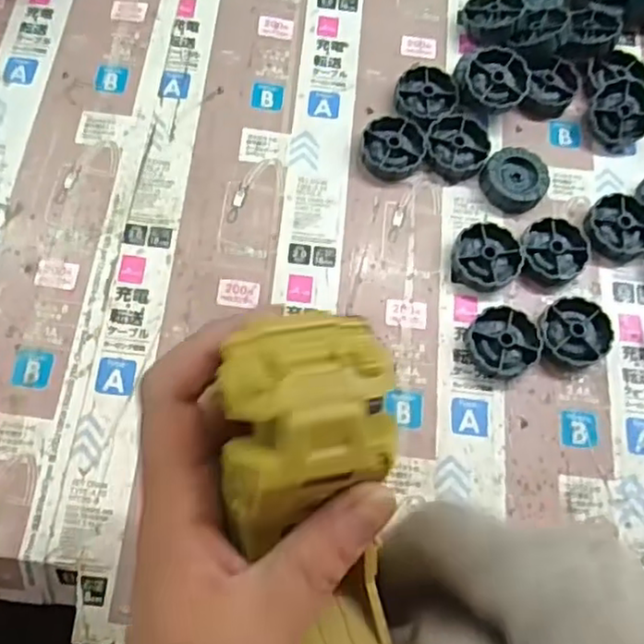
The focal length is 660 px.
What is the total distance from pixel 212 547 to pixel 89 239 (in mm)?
222

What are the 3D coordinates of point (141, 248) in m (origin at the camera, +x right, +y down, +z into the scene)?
(-0.104, -0.043, 0.378)

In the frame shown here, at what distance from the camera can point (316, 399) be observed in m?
0.20

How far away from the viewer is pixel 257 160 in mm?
405

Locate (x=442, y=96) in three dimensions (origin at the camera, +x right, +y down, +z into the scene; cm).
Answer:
(7.6, -14.2, 42.1)

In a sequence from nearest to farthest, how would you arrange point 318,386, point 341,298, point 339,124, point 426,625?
point 318,386 → point 426,625 → point 341,298 → point 339,124

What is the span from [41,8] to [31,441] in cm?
28.8

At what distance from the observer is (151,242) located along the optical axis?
37.9cm

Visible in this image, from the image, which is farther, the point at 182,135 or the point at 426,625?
the point at 182,135

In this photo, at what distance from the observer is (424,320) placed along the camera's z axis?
38.0cm

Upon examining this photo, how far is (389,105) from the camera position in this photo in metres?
0.42

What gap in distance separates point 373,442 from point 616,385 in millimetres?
224

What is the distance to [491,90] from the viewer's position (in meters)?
0.41

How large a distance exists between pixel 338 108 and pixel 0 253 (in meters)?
0.22

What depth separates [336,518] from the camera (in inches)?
8.33

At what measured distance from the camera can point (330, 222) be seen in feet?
1.29

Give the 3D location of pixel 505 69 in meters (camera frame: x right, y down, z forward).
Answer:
(0.113, -0.156, 0.413)

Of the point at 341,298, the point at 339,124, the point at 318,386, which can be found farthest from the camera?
the point at 339,124

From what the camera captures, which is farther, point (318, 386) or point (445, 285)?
point (445, 285)

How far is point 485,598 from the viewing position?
0.23 metres

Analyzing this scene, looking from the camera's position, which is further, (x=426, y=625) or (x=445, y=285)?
(x=445, y=285)

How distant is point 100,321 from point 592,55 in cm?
35.2

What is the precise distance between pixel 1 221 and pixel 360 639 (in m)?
0.30
